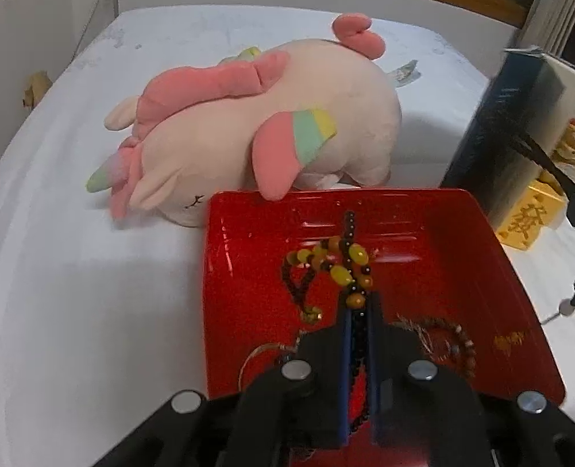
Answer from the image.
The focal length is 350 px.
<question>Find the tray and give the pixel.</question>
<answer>[506, 294]</answer>
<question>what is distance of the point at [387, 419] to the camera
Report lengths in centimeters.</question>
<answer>About 6.3 centimetres</answer>
